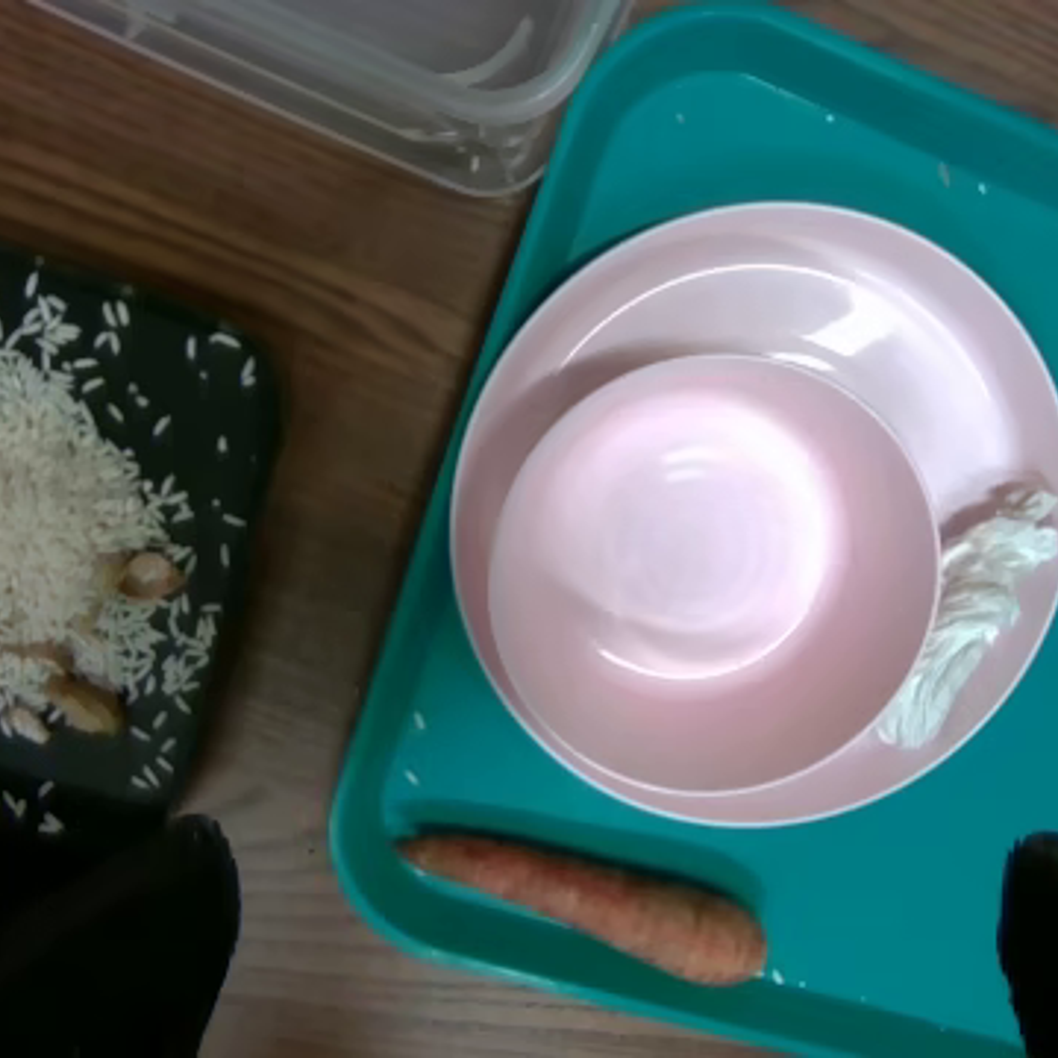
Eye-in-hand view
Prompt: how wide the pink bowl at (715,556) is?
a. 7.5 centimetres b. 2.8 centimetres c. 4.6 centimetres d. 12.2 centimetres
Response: d

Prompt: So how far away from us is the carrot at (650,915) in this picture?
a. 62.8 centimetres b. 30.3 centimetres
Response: b

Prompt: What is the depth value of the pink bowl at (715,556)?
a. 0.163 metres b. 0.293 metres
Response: b

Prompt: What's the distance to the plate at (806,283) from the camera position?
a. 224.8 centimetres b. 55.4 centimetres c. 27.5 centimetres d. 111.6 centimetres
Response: c

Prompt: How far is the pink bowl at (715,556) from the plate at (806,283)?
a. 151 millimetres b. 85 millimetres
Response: b

